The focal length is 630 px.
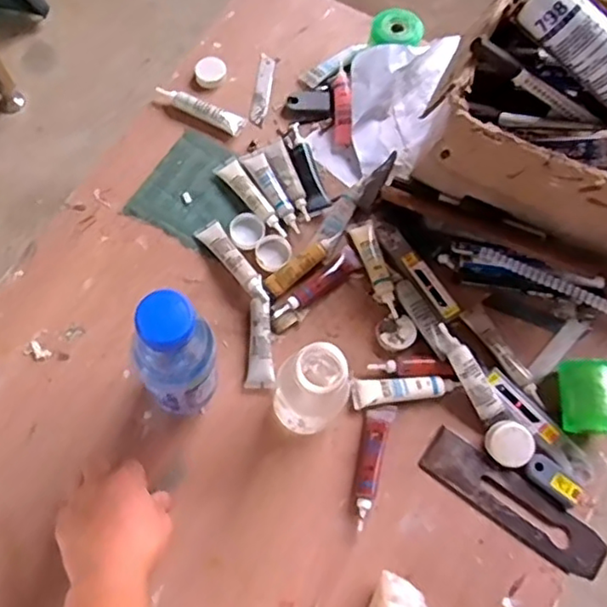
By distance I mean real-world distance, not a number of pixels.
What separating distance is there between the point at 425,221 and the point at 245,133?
0.215m

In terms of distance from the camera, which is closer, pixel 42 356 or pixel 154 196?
pixel 42 356

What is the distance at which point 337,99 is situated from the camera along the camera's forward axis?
2.266 ft

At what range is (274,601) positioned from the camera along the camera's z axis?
53.3cm

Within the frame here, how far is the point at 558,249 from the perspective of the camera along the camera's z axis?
0.663 metres

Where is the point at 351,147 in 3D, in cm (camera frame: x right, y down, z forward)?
(5.0, -16.9, 67.8)

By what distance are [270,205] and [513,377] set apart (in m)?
0.281

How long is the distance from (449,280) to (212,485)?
11.77 inches

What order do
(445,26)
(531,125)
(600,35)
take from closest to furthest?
(600,35) < (531,125) < (445,26)

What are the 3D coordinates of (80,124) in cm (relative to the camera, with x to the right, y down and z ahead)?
(-57.3, -45.9, 153.4)

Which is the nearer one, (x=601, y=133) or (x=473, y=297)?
(x=601, y=133)

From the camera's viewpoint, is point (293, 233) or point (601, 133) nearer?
point (601, 133)

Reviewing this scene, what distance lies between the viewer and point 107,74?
5.080 ft

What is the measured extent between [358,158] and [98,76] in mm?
1138

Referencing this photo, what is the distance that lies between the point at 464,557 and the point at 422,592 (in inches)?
1.85

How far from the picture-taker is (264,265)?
628 millimetres

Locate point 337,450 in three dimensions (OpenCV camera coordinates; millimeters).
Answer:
(28, 128, 571)

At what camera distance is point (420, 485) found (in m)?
0.578

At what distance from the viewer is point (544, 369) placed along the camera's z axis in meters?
0.629

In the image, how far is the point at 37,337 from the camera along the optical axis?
1.896 ft

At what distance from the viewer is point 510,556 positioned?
569mm

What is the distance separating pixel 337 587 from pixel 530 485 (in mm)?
191

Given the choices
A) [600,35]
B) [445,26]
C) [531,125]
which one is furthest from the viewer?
[445,26]
